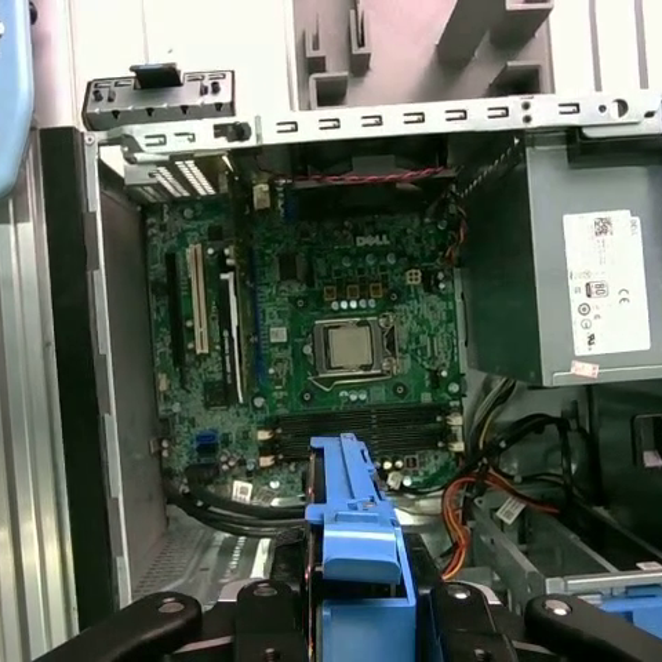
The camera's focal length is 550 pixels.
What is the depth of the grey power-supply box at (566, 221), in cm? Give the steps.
Physical span ≈ 13.7 cm
Edge pixels: (560, 133), (578, 382)
Span in pixels = √((578 − 560)² + (382 − 133)²) = 250 px
Depth = focal length × physical span / span in pixels = 550 × 13.7 / 250 = 30.1 cm
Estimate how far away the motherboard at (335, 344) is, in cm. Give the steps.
Physical span ≈ 24.5 cm
Edge pixels: (153, 344), (461, 344)
Span in pixels = 461 − 153 = 308 px
Depth = focal length × physical span / span in pixels = 550 × 24.5 / 308 = 43.8 cm
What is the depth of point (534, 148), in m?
0.297
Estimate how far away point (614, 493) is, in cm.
41.4
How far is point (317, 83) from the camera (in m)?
0.411
